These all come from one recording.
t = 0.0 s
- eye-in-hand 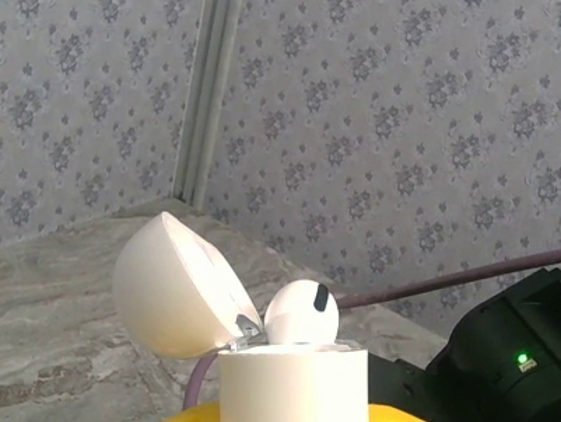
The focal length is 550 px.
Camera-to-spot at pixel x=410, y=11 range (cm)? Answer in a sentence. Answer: It's 72.9 cm away.
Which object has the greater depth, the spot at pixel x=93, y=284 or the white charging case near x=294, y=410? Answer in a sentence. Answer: It's the spot at pixel x=93, y=284.
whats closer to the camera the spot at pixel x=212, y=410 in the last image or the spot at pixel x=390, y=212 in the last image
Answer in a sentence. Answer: That's the spot at pixel x=212, y=410 in the last image.
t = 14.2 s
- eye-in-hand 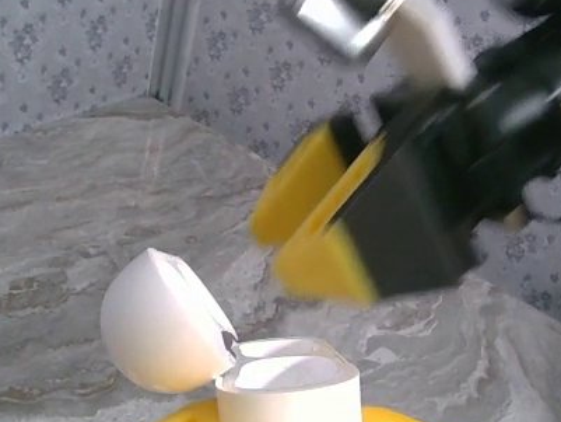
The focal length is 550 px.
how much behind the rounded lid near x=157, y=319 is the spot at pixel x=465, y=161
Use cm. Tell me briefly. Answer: About 12.9 cm.
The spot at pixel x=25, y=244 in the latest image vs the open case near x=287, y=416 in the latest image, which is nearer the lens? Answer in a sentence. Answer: That's the open case near x=287, y=416 in the latest image.
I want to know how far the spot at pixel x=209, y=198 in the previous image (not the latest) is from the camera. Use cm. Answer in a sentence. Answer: The depth is 97.4 cm.
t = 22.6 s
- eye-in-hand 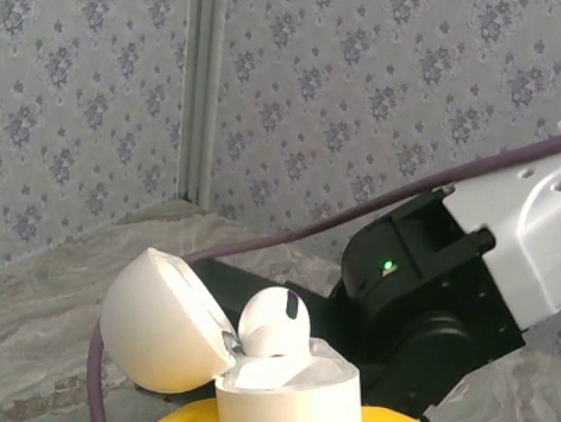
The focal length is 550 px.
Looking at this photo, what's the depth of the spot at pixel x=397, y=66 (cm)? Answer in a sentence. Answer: The depth is 74.4 cm.
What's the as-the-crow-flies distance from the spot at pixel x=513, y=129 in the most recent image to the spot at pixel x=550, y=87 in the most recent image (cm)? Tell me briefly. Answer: Looks like 6.3 cm.
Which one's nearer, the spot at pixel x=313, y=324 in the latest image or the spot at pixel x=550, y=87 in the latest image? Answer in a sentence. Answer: The spot at pixel x=313, y=324 in the latest image is nearer the lens.
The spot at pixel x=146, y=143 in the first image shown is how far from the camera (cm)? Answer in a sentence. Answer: It's 86.0 cm away.
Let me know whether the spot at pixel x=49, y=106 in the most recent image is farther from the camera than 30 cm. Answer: Yes.
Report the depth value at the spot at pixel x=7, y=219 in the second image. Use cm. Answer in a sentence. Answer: The depth is 54.3 cm.
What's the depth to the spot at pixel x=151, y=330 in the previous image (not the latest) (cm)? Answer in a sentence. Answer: The depth is 7.4 cm.
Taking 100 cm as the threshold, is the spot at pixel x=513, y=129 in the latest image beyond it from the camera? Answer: No.
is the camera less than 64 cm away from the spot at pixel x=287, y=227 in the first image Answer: No.
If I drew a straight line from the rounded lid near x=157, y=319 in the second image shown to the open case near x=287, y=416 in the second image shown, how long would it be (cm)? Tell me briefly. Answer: roughly 2.2 cm
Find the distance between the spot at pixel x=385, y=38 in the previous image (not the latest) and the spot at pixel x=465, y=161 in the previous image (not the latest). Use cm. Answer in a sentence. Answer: The distance is about 6.0 cm.
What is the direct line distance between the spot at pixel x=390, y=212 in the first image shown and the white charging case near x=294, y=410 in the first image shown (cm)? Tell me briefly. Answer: Around 75.3 cm, point to point.
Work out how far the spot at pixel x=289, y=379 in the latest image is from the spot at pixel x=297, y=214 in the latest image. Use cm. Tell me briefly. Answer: Straight line: 81.6 cm.
